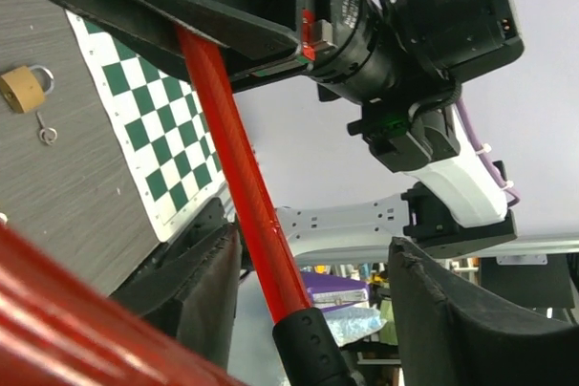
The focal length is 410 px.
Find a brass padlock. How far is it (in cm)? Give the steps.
Location: (23, 92)
Edge pixels: (19, 68), (37, 105)
Apparent span = √((37 − 19)² + (105 − 68)²) = 41 px
Real span ≈ 3.6 cm
Depth = focal length × real span / apparent span = 410 × 3.6 / 41 = 36.0 cm
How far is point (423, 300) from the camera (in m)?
0.100
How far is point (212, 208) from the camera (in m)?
0.703
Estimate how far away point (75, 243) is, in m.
0.437
